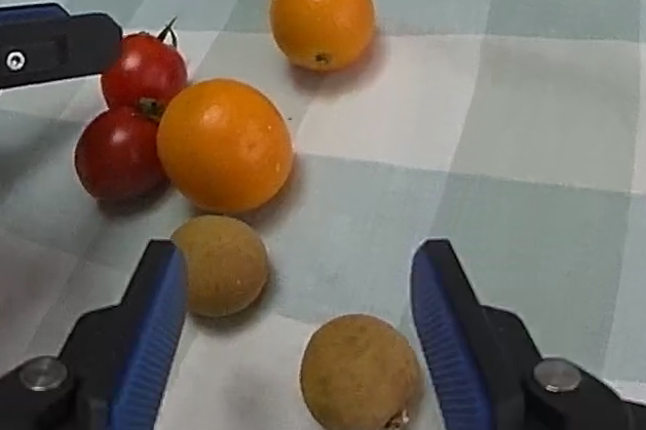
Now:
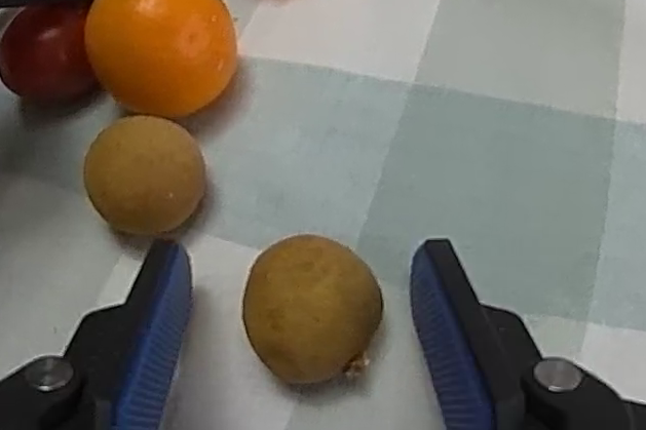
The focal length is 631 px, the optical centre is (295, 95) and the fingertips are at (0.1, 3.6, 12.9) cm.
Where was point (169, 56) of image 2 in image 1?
[232, 162]
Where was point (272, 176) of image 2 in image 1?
[327, 260]
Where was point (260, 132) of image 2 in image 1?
[315, 222]
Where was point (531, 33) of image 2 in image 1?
[555, 118]
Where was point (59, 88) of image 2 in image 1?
[132, 186]
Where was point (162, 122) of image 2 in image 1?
[228, 220]
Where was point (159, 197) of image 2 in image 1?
[229, 284]
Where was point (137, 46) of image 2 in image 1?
[203, 154]
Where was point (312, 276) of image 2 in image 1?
[357, 348]
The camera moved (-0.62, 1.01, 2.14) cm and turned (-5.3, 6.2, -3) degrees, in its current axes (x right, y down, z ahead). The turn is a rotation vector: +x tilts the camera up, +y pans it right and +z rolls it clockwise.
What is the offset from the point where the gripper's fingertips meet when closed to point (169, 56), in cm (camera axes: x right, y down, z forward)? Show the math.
Same point in image 1: (232, 162)
Lens distortion: small
With the camera's turn undone = (232, 162) rotated by (5.3, -6.2, 3) degrees = (161, 99)
Parallax in y = 99 - 56 = 43 px
Pixels from centre = 99 - 95 = 4 px
Depth = (focal length * move down - pixels from centre * move ahead) / parallax = (631 * 1.01 - 4 * 2.14) / 43 = (637.31 - 8.56) / 43 = 628.75 / 43 = 14.6 cm
Right of the camera = (x - centre x) * depth / focal length = (169 - 295) * 14.6 / 631 = -2.9 cm
Down from the camera = (y - centre y) * depth / focal length = (56 - 95) * 14.6 / 631 = -0.9 cm
From the fingertips = (right, down, depth) - fingertips = (-2.9, -0.9, 14.6) - (0.1, 3.6, 12.9) = (-3.0, -4.5, 1.7) cm
Between the fingers? no
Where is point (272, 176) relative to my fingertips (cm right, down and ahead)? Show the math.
Same point in image 1: (327, 260)
Lens distortion: too large to triangulate
Estimated depth ~ 14.7 cm
Right of the camera = (x - centre x) * depth / focal length = (272 - 295) * 14.7 / 631 = -0.5 cm
Down from the camera = (y - centre y) * depth / focal length = (176 - 95) * 14.7 / 631 = 1.9 cm
From the fingertips = (right, down, depth) - fingertips = (-0.5, 1.9, 14.7) - (0.1, 3.6, 12.9) = (-0.6, -1.7, 1.8) cm
Between the fingers? no
